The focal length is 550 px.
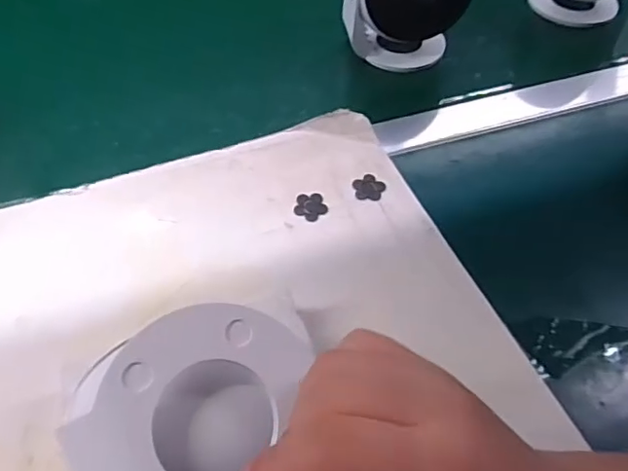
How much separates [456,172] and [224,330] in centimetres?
31.9

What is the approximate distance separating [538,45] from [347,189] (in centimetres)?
34.6

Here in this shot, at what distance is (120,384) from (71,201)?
273 mm

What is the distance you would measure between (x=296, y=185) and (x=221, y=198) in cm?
6.3

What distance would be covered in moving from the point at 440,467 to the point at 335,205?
0.301 m

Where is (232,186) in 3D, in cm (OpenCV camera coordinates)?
(-6.9, -4.1, 45.2)

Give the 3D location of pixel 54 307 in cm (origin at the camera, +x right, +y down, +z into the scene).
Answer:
(-18.3, 5.1, 37.7)

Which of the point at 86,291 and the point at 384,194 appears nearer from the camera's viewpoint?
the point at 86,291

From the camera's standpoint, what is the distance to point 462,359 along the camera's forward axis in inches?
14.35

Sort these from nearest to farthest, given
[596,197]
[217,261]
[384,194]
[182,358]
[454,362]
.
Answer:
[182,358] < [454,362] < [217,261] < [384,194] < [596,197]

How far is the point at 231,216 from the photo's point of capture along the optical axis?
1.424 ft

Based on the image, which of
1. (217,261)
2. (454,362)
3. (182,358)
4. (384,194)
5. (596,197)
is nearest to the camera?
(182,358)

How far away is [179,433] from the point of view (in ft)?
0.722

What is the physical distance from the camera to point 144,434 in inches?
8.00

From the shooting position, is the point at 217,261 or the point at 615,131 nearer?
the point at 217,261

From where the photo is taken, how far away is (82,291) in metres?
0.388

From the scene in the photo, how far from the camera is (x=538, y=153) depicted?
505mm

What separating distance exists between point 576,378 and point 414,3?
33.9cm

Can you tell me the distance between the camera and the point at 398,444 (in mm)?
164

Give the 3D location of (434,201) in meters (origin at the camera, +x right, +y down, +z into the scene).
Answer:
(0.099, -0.028, 0.472)

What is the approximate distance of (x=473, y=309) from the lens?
1.262 feet

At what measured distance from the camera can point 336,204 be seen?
0.448 metres

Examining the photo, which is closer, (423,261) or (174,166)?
(423,261)
